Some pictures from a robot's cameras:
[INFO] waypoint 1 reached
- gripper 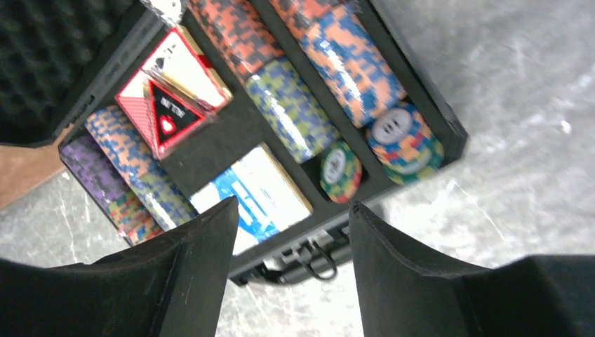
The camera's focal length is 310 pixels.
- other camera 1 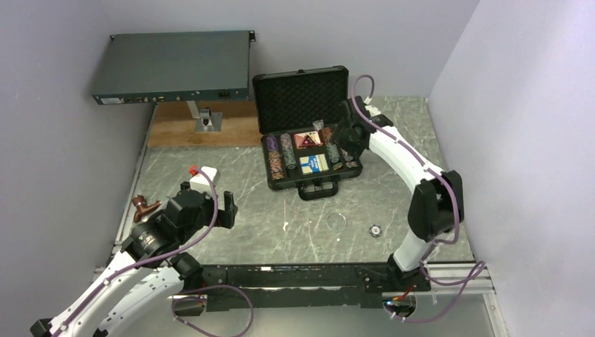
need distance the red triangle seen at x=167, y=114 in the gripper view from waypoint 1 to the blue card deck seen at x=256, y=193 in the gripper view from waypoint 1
9.3 cm.

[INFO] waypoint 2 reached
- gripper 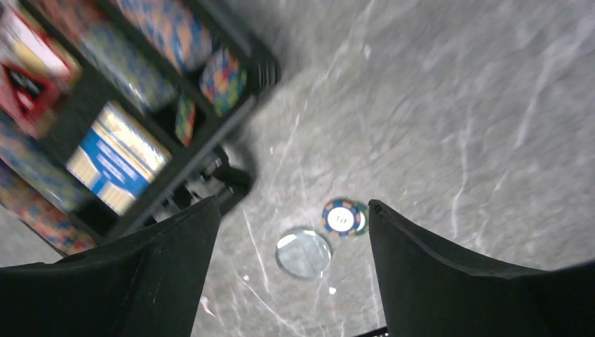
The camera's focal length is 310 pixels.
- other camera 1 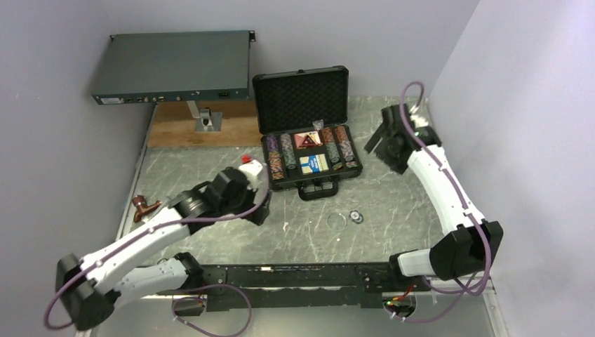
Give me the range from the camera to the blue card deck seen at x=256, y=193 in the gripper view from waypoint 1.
24.3 cm.

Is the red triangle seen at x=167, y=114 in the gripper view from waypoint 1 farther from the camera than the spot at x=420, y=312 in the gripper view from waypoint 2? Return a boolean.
True

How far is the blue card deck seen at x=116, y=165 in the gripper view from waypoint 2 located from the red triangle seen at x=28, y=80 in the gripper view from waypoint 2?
9.7 cm.

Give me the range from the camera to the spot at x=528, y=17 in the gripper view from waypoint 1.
20.5 cm.

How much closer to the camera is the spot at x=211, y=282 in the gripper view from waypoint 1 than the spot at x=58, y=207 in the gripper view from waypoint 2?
19.6 cm.

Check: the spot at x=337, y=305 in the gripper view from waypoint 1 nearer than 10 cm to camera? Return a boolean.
False

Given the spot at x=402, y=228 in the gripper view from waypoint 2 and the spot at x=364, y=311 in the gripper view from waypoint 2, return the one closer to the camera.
The spot at x=402, y=228 in the gripper view from waypoint 2.

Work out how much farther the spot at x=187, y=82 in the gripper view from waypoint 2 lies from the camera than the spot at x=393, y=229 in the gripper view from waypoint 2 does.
13.8 cm.

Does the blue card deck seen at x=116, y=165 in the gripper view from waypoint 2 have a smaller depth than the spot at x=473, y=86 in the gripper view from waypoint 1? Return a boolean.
False

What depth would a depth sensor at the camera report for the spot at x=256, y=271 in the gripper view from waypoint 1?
28.8 cm.

